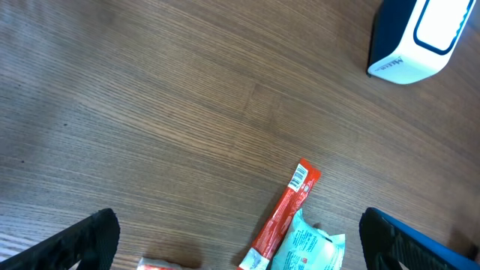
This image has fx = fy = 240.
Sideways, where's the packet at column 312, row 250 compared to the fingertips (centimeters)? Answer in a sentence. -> The lateral move that lines the hand up with the packet at column 312, row 250 is 8.0 centimeters to the right.
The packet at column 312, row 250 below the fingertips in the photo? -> Yes.
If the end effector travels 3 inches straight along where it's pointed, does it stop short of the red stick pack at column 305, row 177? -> yes
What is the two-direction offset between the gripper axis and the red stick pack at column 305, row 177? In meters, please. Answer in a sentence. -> It's 0.082 meters to the right and 0.112 meters down in the gripper's frame.
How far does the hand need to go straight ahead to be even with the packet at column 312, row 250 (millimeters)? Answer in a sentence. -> Depth-wise, along the approach, the packet at column 312, row 250 lies in front of the fingers by 116 millimeters.
